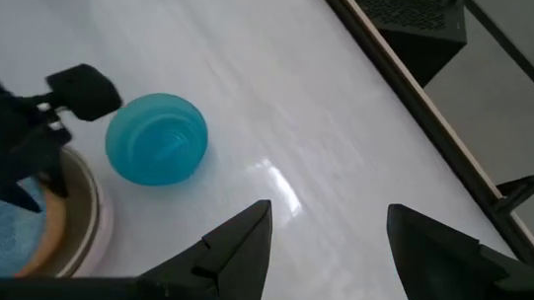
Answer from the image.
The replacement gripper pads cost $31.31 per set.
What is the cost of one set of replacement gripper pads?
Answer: One set costs $31.31.
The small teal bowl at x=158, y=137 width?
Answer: Approx. 12.0 centimetres.
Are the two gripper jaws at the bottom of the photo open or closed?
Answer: Open.
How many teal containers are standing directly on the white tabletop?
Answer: There is one.
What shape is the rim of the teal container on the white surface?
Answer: The rim is round.
